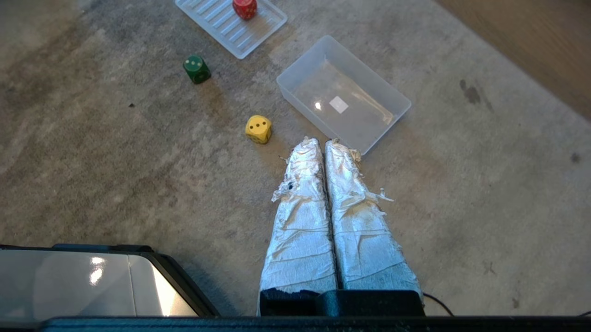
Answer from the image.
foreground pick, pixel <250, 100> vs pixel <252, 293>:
pixel <252, 293>
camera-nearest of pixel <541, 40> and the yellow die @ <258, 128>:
yellow die @ <258, 128>
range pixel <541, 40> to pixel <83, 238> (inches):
49.7
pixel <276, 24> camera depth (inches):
31.4
